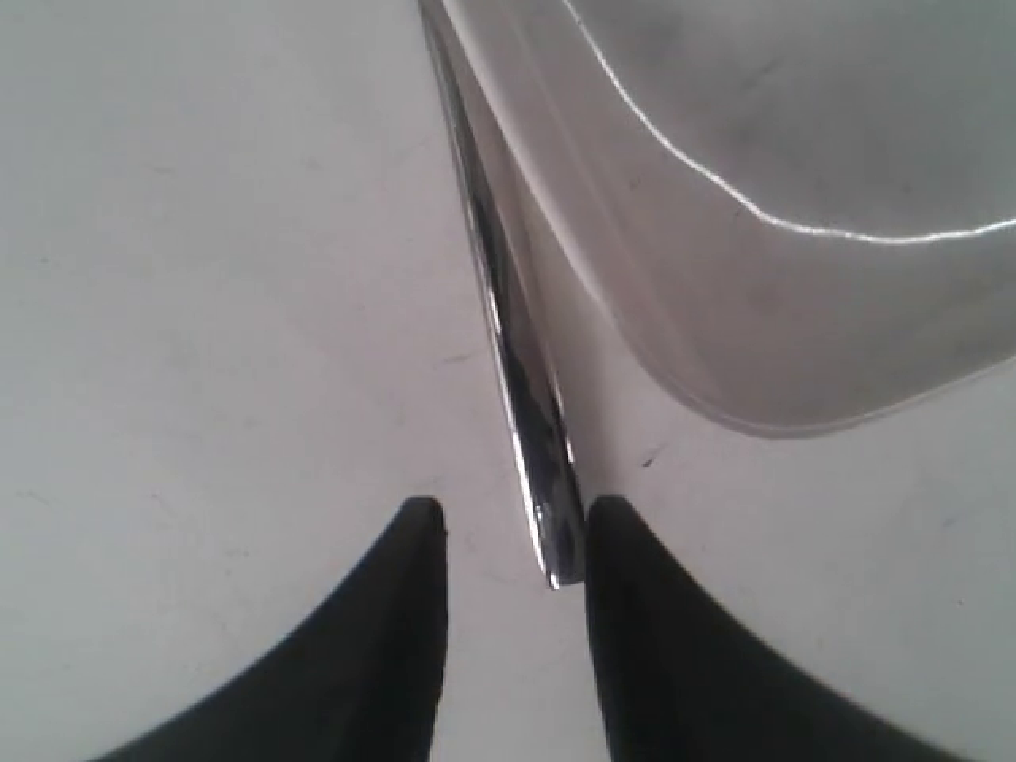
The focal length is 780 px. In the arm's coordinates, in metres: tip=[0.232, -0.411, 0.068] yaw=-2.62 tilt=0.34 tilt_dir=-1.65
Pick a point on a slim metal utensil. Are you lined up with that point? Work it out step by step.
Slim metal utensil: pixel (516, 365)
Going straight down, the gripper lands at: (482, 498)
Error right in the image ≈ 0.006 m
Error up in the image ≈ 0.025 m
Image right, in the arm's axes = (cos(yaw), sin(yaw)) = (cos(-2.62), sin(-2.62)) = (-0.867, -0.498)
Image up, in the arm's axes = (-sin(yaw), cos(yaw)) = (0.498, -0.867)
Move = error right × image right + error up × image up = 0.006 × (-0.867, -0.498) + 0.025 × (0.498, -0.867) = (0.007, -0.025) m
Target = tip + move = (0.232, -0.411) + (0.007, -0.025) = (0.239, -0.436) m
Length of the move = √(0.007² + (-0.025)²) = 0.026 m
Lined up (within 0.02 m)? 0.026 ≥ 0.02, so no
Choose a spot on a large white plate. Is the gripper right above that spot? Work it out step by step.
Large white plate: pixel (762, 208)
Going straight down, the gripper lands at: (482, 498)
Error right in the image ≈ 0.054 m
Error up in the image ≈ 0.056 m
Image right, in the arm's axes = (cos(yaw), sin(yaw)) = (cos(-2.62), sin(-2.62)) = (-0.867, -0.498)
Image up, in the arm's axes = (-sin(yaw), cos(yaw)) = (0.498, -0.867)
Move = error right × image right + error up × image up = 0.054 × (-0.867, -0.498) + 0.056 × (0.498, -0.867) = (-0.019, -0.075) m
Target = tip + move = (0.232, -0.411) + (-0.019, -0.075) = (0.213, -0.486) m
Length of the move = √((-0.019)² + (-0.075)²) = 0.077 m
Lined up (within 0.02 m)? 0.077 ≥ 0.02, so no
